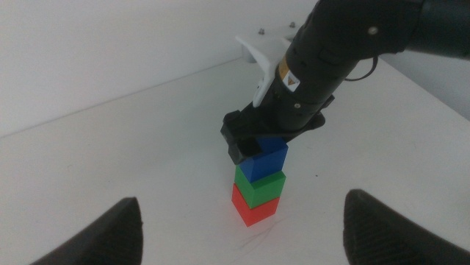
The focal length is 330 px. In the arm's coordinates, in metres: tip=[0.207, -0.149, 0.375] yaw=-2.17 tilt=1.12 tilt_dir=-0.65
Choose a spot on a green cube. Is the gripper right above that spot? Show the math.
Green cube: at (261, 191)
Spot straight below the gripper: below the picture
Offset right in the picture ≈ 0.053 m
Offset up in the picture ≈ 0.184 m
Picture right, in the arm's axes = (cos(yaw), sin(yaw)) = (cos(-2.17), sin(-2.17)) = (-0.564, -0.826)
Picture up, in the arm's axes = (-sin(yaw), cos(yaw)) = (0.826, -0.564)
Move = offset right * picture right + offset up * picture up = 0.053 * (-0.564, -0.826) + 0.184 * (0.826, -0.564) = (0.122, -0.148) m
Target = tip + move = (0.207, -0.149) + (0.122, -0.148) = (0.329, -0.297) m
Length of the move = sqrt(0.122^2 + (-0.148)^2) = 0.192 m
Lined up (within 0.02 m)? 0.192 >= 0.02, so no
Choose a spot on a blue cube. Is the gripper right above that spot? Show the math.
Blue cube: at (265, 164)
Spot straight below the gripper: below the picture
Offset right in the picture ≈ 0.053 m
Offset up in the picture ≈ 0.194 m
Picture right, in the arm's axes = (cos(yaw), sin(yaw)) = (cos(-2.17), sin(-2.17)) = (-0.564, -0.826)
Picture up, in the arm's axes = (-sin(yaw), cos(yaw)) = (0.826, -0.564)
Move = offset right * picture right + offset up * picture up = 0.053 * (-0.564, -0.826) + 0.194 * (0.826, -0.564) = (0.130, -0.153) m
Target = tip + move = (0.207, -0.149) + (0.130, -0.153) = (0.337, -0.302) m
Length of the move = sqrt(0.130^2 + (-0.153)^2) = 0.201 m
Lined up (within 0.02 m)? 0.201 >= 0.02, so no
